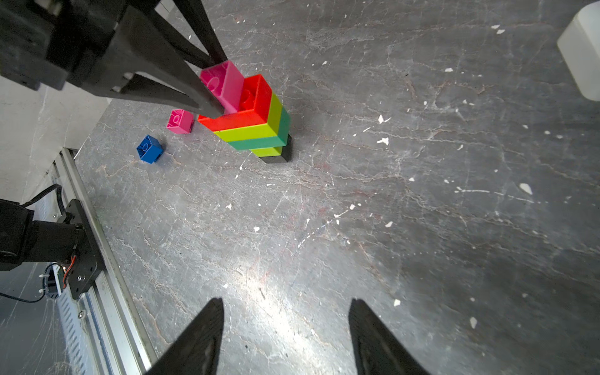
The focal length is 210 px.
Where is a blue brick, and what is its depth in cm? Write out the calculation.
Location: (148, 149)
Edges: (141, 159), (157, 140)
Span in pixels = √((157 - 141)² + (159 - 140)²) = 25 px
Physical span ≈ 4.0 cm
Depth = focal length · physical span / span in pixels = 210 · 4.0 / 25 = 33.6 cm
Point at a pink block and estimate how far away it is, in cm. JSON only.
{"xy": [222, 77], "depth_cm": 16.5}
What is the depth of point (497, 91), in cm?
19.1
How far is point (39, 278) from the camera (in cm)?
40.5
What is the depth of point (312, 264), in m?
0.218
